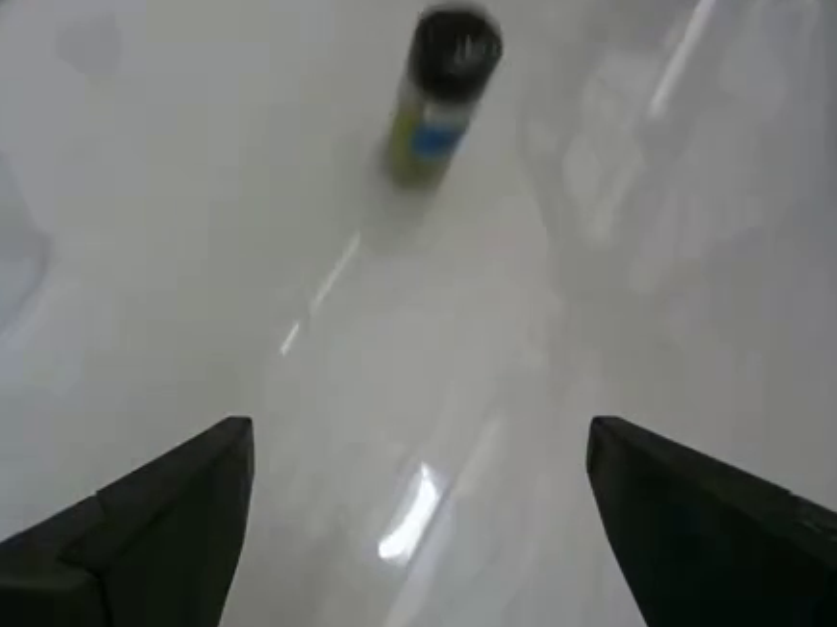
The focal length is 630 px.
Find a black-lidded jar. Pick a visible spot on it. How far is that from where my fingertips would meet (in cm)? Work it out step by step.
Where the fingertips would meet: pixel (424, 441), depth ≈ 11.0 cm
Black-lidded jar: pixel (458, 41), depth ≈ 29.9 cm
Ahead = object depth - fingertip depth = 29.9 - 11.0 = 18.9 cm
Right of the fingertips ≈ 3.4 cm
Down from the fingertips ≈ -16.0 cm
Straight-line distance = sqrt(ahead^2 + right^2 + down^2) = sqrt(18.9^2 + 3.4^2 + (-16.0)^2) = 25.0 cm
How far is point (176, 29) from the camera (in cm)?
40.5
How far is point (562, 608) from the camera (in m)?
0.329
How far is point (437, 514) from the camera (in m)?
0.335
